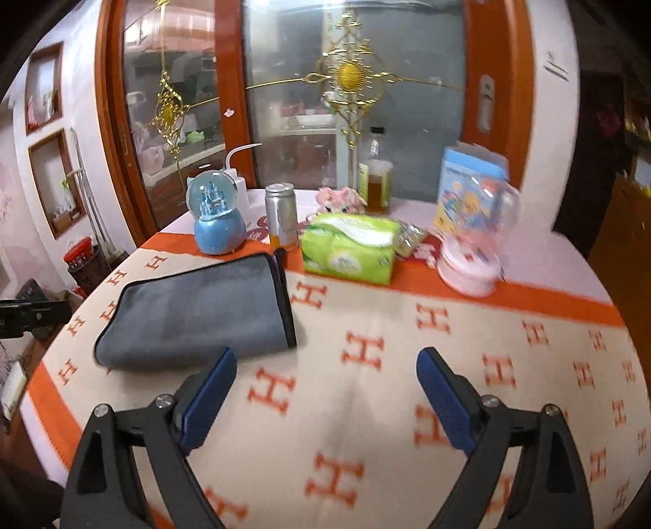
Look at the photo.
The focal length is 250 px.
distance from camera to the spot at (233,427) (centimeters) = 20.4
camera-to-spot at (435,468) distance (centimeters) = 16.3
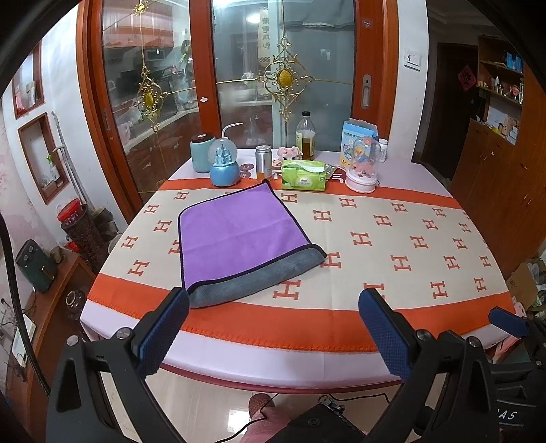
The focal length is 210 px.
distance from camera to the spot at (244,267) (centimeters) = 41.8
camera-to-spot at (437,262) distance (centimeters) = 40.1
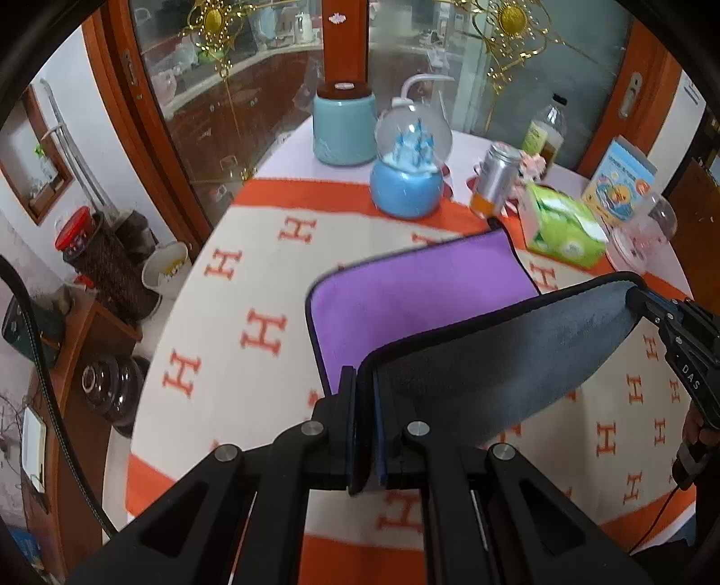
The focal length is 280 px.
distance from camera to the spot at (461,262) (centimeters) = 32.3
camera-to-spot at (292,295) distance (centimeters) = 30.4
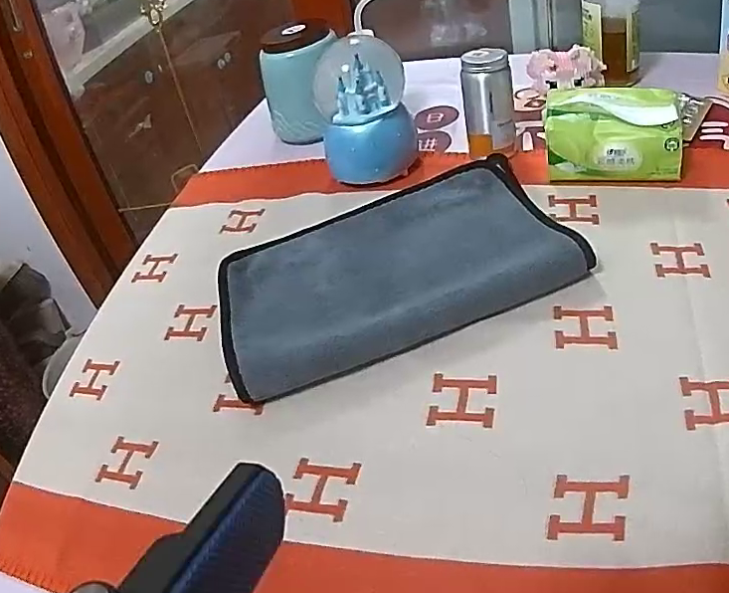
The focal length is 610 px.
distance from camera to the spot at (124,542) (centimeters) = 39.9
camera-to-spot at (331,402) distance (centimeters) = 44.6
